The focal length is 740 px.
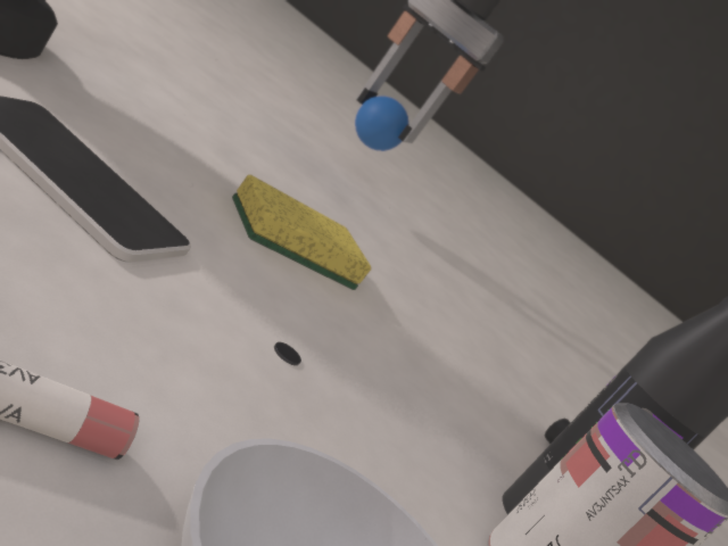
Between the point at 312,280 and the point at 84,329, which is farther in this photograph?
the point at 312,280

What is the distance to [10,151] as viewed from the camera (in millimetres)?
420

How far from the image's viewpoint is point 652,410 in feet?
1.380

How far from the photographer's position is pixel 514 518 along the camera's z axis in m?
0.397

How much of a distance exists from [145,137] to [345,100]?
3.916ft

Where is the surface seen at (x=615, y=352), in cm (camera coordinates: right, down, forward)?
(43.3, 13.6, 127.7)

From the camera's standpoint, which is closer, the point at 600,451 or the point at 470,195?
the point at 600,451

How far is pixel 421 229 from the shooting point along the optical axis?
3.449ft

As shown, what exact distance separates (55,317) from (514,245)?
4.391 feet

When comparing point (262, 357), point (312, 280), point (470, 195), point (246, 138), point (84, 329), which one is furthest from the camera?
point (470, 195)

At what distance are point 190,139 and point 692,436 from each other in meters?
0.484

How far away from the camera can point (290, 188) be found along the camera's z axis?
0.771 meters

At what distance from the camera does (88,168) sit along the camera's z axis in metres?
0.460

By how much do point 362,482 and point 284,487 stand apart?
0.032 meters

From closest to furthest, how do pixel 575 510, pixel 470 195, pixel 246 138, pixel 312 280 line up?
pixel 575 510, pixel 312 280, pixel 246 138, pixel 470 195

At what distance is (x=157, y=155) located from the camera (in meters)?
0.590

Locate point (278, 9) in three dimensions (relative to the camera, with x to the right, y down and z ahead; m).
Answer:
(-0.323, -0.991, 2.798)

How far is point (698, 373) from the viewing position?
41.2 cm

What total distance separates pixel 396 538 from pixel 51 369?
15.4cm

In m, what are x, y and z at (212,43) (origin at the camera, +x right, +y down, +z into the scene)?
(-0.244, -0.369, 1.196)

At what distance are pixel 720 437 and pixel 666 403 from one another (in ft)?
3.147

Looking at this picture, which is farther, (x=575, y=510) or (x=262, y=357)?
(x=262, y=357)

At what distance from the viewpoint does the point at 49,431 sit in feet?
0.854
